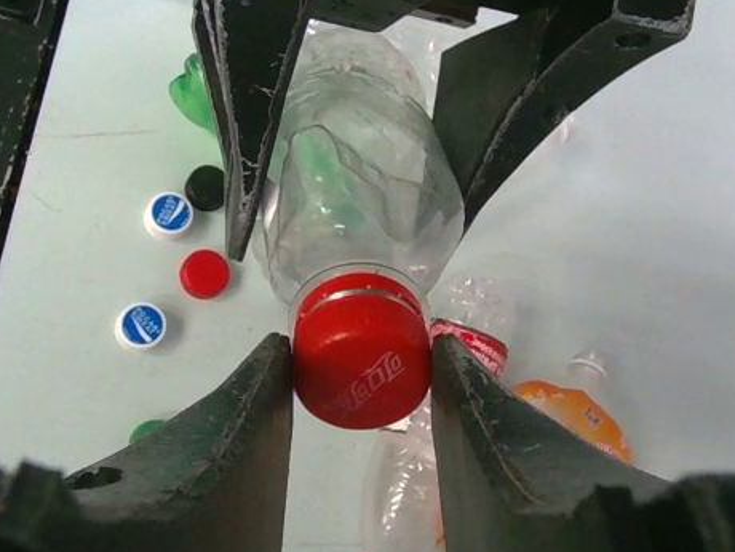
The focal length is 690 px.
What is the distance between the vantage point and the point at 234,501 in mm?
86

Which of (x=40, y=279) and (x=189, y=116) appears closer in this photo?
(x=40, y=279)

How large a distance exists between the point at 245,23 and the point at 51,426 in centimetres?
33.2

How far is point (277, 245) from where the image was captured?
0.602ft

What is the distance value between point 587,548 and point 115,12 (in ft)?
1.685

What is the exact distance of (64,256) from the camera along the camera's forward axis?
0.428 meters

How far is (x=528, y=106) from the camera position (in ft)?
0.588

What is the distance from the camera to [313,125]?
183 mm

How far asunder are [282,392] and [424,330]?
0.114ft

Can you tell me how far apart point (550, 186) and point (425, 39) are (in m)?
0.166

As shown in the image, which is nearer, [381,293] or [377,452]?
[381,293]

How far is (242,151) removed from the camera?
0.183 metres

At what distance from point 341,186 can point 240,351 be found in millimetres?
309

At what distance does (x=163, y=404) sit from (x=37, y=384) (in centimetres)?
7.4

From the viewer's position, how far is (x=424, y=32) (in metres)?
0.561

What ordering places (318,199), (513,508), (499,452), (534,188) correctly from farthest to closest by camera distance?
(534,188), (318,199), (499,452), (513,508)

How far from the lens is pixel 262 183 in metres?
0.193

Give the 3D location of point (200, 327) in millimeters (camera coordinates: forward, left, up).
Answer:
(452, 110, -33)

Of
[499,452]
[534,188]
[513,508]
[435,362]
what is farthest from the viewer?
[534,188]

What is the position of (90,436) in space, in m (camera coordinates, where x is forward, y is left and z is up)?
(0.411, 0.166, -0.096)

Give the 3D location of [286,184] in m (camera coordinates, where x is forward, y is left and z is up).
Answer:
(0.181, 0.021, 0.024)

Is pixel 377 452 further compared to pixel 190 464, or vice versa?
pixel 377 452

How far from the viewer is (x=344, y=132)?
18.2 centimetres
